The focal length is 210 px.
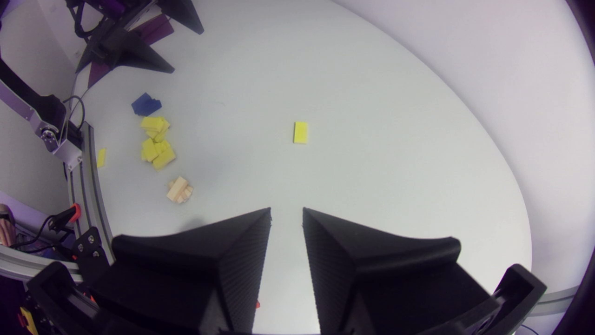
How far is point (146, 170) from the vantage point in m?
0.320

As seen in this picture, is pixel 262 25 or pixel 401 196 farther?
pixel 262 25

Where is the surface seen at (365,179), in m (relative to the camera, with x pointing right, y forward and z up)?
(0.124, 0.332, -0.037)

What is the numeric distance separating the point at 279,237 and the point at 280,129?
0.588 ft

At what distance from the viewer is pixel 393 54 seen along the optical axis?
1.614ft

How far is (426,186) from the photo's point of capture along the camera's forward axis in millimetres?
330

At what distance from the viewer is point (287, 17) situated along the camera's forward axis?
544mm

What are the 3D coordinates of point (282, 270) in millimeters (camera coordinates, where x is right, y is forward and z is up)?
(-9, 268, -158)

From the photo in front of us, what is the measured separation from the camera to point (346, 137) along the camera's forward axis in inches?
14.38

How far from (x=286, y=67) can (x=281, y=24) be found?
20.3cm

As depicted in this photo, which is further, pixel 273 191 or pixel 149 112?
pixel 149 112

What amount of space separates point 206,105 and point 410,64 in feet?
1.736

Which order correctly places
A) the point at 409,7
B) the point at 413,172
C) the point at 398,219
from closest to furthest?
the point at 398,219, the point at 413,172, the point at 409,7

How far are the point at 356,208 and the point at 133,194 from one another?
0.381 metres

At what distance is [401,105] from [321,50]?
0.764 feet

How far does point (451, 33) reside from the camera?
0.379 meters

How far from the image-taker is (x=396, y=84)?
437mm

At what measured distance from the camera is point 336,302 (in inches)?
2.42

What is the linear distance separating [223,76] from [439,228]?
0.523 meters

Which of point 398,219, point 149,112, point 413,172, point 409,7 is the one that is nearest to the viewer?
point 398,219

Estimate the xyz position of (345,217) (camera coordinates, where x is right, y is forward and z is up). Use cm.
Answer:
(8.5, 30.4, -9.1)

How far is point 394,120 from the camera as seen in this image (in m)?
0.389

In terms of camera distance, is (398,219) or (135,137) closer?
(398,219)
